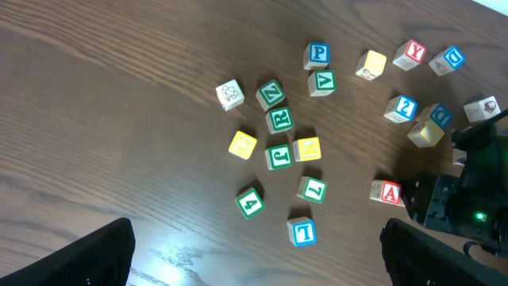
Q1. Which way, left or right in the camera's view, would the block at x=369, y=67 move if kicked on the side turned away from the yellow cube at x=244, y=142? Return JSON.
A1. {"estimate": "left"}

Q2. If you sort the yellow cube at x=244, y=142 and the block at x=369, y=67 by x ascending, which is at index 0, the yellow cube at x=244, y=142 or the block at x=369, y=67? Return JSON.
A2. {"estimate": "the yellow cube"}

Q3. With scissors working down from the picture's top, which of the block at x=369, y=67 or the yellow cube at x=244, y=142 do they reach first? Return JSON.
A3. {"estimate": "the block"}

